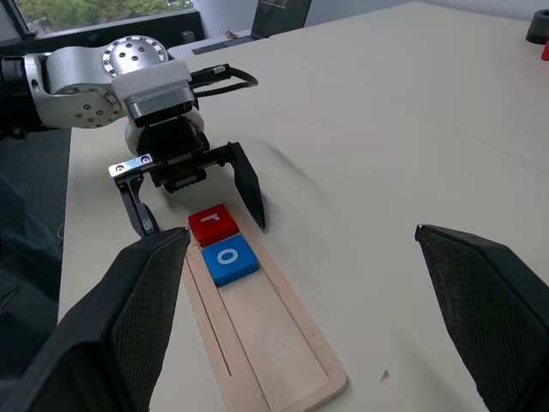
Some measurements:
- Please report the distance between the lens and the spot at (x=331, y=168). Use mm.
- About 315 millimeters
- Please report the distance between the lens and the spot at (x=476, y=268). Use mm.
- About 74 millimeters
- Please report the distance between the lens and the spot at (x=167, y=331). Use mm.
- About 82 millimeters
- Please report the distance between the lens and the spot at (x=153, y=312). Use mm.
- About 73 millimeters
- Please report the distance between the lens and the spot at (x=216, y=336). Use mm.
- About 203 millimeters
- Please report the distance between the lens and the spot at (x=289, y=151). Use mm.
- About 345 millimeters
